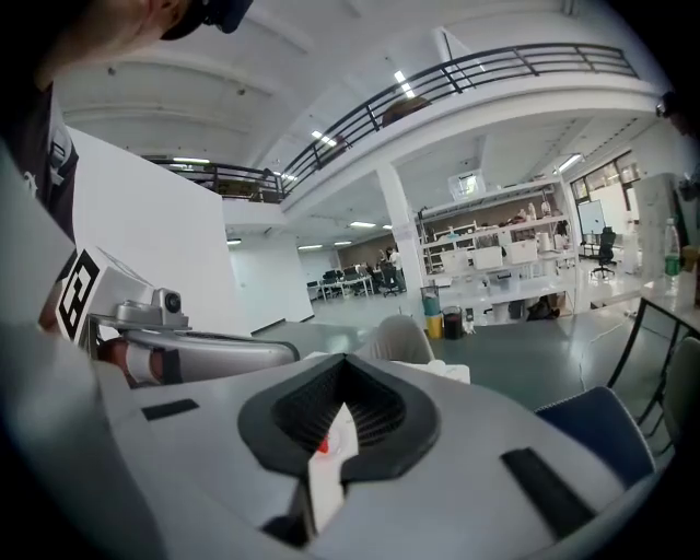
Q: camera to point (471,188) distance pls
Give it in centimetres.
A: 150.3 cm
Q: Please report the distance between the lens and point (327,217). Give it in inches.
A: 172.4 in
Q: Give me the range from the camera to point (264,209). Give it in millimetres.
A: 3047 mm
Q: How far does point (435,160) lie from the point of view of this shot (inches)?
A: 92.4 in
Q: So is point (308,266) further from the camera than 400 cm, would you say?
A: Yes
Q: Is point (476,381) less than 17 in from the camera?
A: No
